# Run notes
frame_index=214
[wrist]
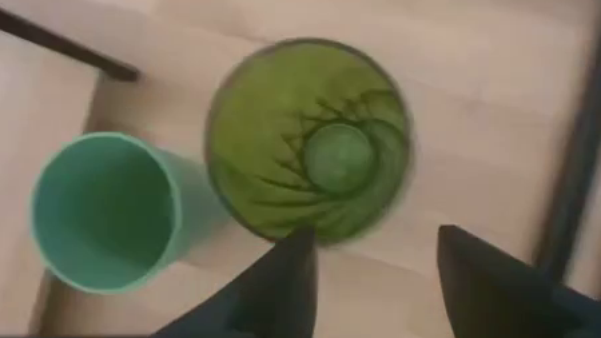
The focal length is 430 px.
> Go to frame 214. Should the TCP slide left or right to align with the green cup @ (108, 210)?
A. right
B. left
B
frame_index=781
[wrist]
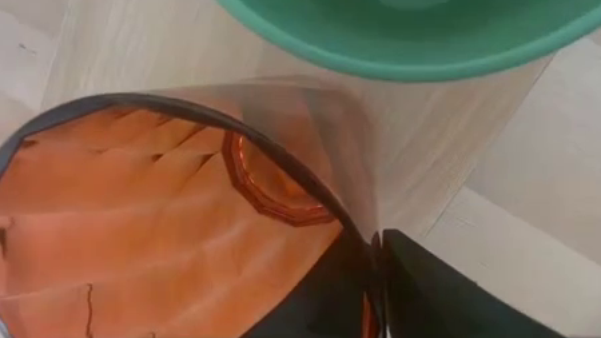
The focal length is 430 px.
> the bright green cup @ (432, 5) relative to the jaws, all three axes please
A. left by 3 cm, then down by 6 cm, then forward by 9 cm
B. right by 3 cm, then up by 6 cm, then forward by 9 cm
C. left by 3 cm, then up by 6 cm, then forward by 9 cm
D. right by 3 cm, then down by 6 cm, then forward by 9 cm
B
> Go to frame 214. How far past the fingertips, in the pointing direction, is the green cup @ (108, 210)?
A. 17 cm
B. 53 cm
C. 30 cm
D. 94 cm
A
